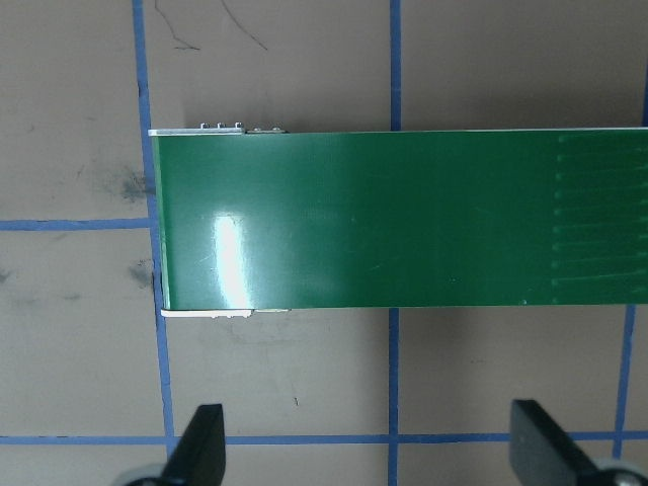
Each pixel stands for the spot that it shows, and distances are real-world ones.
Measure how far the spot at (99, 240) and the spot at (195, 403) are from each other. Answer: 198 mm
Which lies at the greater depth: the spot at (212, 153) or the spot at (195, 403)? Answer: the spot at (195, 403)
Based on this photo, what's the distance between the spot at (562, 288) and the spot at (212, 153)? Answer: 321 mm
camera to the spot at (403, 312) distance pls Answer: 482 mm
Okay, the spot at (562, 288) versus the spot at (99, 240): which one's closer to the camera? Answer: the spot at (562, 288)
